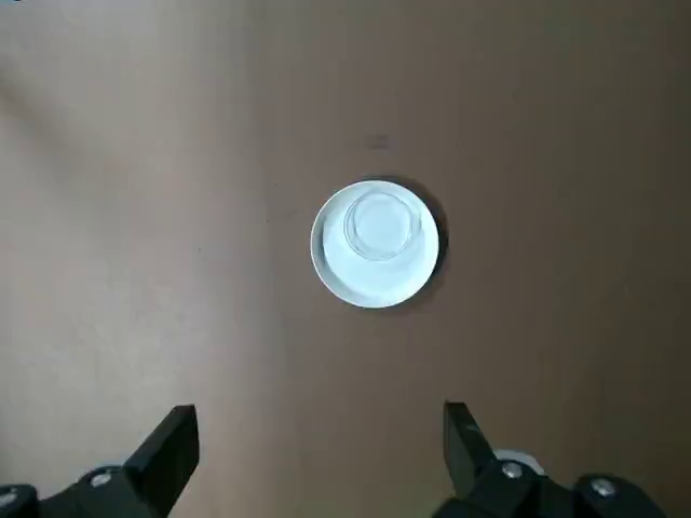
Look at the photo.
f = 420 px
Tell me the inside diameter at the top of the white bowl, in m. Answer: 0.174
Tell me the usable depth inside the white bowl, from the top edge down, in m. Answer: 0.014
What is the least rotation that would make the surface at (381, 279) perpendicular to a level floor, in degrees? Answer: 89
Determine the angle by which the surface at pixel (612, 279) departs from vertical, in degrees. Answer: 90
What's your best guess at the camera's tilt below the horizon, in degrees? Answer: 82
